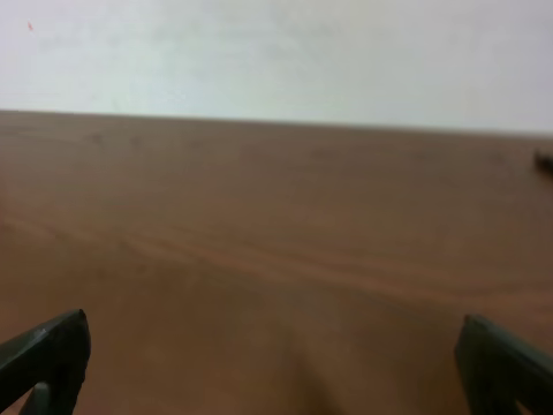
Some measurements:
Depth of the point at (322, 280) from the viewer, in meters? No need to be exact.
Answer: Around 0.32 m.
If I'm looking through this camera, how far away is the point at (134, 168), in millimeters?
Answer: Around 527 mm.
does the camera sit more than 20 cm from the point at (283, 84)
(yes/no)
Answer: Yes.
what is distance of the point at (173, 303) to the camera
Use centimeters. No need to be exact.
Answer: Around 31 cm.
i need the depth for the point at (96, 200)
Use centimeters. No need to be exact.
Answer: Around 46 cm.
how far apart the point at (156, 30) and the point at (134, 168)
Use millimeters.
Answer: Around 250 mm.
